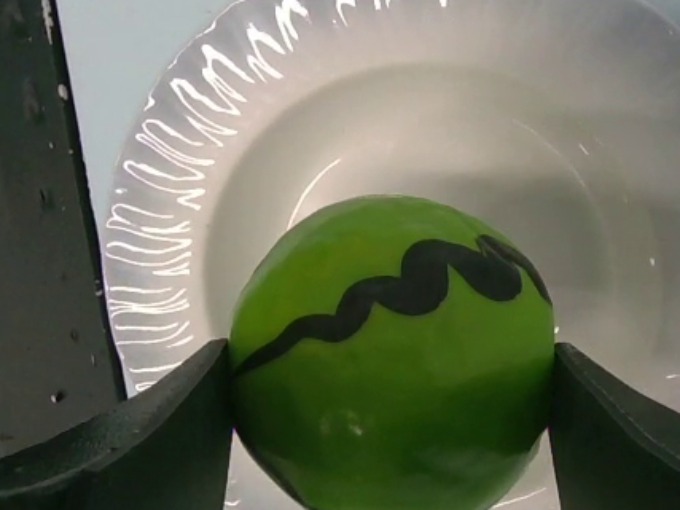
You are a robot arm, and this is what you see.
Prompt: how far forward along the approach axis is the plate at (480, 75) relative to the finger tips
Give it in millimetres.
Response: 81 mm

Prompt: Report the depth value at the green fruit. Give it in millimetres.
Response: 121 mm

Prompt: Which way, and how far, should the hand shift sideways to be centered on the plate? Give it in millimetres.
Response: Right 27 mm

